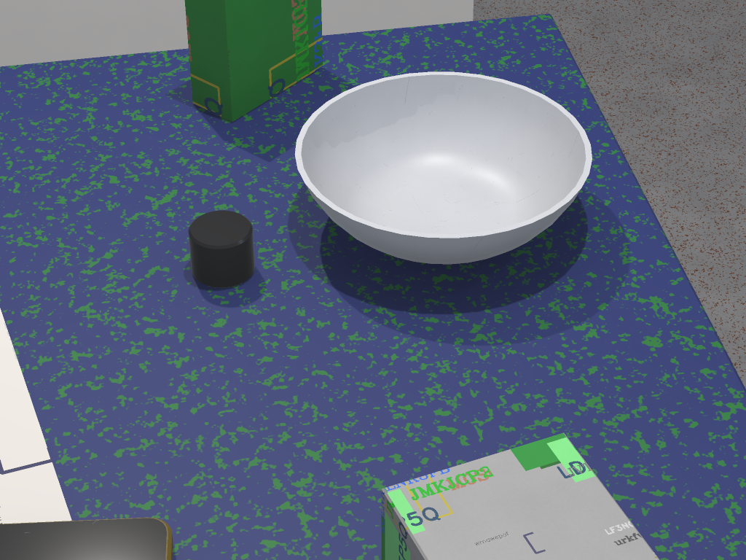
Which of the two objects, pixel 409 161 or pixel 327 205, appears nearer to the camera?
pixel 327 205

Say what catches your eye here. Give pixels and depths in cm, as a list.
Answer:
- cylinder (221, 249): 84.0 cm

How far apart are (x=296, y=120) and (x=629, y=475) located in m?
0.31

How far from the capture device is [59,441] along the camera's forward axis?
30.43 inches

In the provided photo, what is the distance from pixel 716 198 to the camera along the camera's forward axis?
2043 mm

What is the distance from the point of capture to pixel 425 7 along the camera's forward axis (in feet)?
4.31

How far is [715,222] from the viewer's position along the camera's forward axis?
2007 mm

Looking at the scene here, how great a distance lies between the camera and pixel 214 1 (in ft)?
3.04

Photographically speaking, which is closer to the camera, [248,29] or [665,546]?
[665,546]

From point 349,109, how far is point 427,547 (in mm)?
334

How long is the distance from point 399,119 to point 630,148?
1234 millimetres

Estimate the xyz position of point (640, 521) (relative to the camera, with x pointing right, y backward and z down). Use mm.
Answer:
(108, -734, 98)

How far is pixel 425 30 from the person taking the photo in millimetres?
1043

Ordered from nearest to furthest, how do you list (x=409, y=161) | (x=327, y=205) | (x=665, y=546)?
(x=665, y=546), (x=327, y=205), (x=409, y=161)

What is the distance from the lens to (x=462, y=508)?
64.8 centimetres

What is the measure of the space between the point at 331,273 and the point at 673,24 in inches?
62.06

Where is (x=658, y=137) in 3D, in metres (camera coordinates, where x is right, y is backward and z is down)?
(0.338, -2.142, -0.169)

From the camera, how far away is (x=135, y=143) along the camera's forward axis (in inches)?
37.52
